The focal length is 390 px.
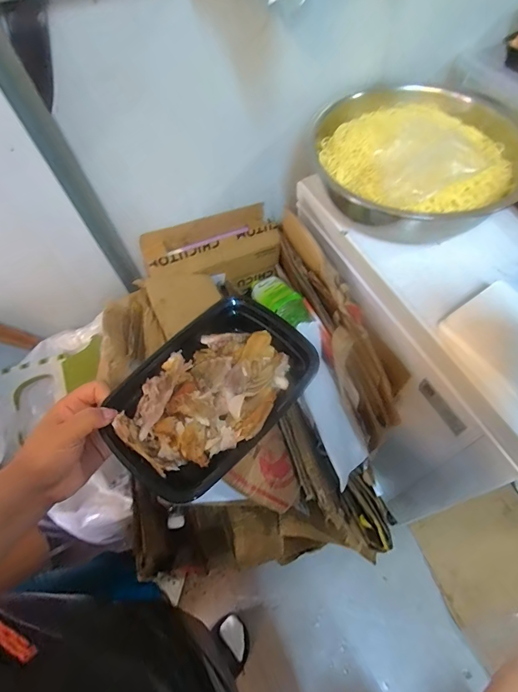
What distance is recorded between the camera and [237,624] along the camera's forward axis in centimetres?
110.2

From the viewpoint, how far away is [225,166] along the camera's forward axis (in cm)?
75.8

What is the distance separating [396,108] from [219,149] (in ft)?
1.19

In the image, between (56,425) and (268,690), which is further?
(268,690)

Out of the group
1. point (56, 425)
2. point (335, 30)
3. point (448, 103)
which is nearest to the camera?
point (56, 425)

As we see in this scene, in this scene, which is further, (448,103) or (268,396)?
(448,103)

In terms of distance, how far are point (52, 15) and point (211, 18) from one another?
0.21m

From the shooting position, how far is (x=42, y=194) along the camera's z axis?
0.64 m

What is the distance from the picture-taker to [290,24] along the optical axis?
1.845ft

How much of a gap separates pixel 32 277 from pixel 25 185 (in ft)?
0.73

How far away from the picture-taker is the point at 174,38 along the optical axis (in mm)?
517

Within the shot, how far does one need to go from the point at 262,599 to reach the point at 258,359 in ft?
3.19

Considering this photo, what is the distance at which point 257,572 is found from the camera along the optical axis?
3.824 feet

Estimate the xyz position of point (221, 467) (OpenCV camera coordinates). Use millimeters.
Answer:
(-34, 107, 365)

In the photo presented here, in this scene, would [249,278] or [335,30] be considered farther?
[249,278]

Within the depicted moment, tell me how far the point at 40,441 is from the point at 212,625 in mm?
981

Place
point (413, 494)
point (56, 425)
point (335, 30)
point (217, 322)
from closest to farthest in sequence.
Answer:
point (56, 425) < point (217, 322) < point (335, 30) < point (413, 494)

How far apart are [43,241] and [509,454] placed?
848 mm

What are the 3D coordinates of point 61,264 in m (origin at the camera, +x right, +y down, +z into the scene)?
(-0.401, -0.169, 0.781)

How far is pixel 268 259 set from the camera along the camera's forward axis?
0.88 metres

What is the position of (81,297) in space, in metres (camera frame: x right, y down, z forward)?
(-0.398, -0.113, 0.867)

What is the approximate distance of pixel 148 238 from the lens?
0.81 m

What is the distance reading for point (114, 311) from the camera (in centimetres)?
70.5
